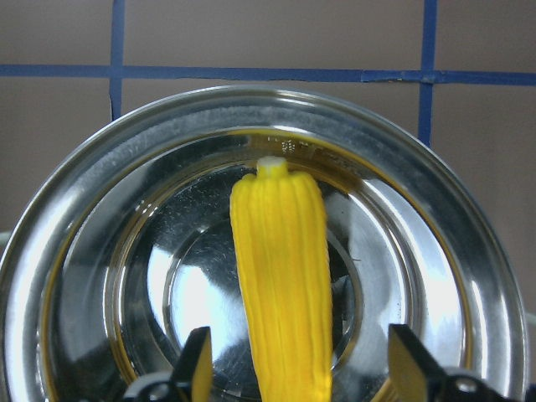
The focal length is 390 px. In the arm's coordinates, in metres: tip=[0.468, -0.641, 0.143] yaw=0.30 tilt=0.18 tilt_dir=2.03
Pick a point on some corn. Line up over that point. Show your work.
Corn: at (278, 213)
Spot straight below the gripper: (295, 314)
Gap right in the image ≈ -0.008 m
Gap up in the image ≈ 0.055 m
Image right, in the arm's axes = (cos(yaw), sin(yaw)) = (cos(0.30), sin(0.30)) = (0.955, 0.296)
Image up, in the arm's axes = (-sin(yaw), cos(yaw)) = (-0.296, 0.955)
Move = gap right * image right + gap up * image up = -0.008 * (0.955, 0.296) + 0.055 * (-0.296, 0.955) = (-0.024, 0.050) m
New position = tip + move = (0.468, -0.641) + (-0.024, 0.050) = (0.444, -0.591) m
Distance to move = sqrt((-0.024)^2 + 0.050^2) = 0.055 m
Lined up before the move (within 0.02 m)? 0.055 >= 0.02, so no
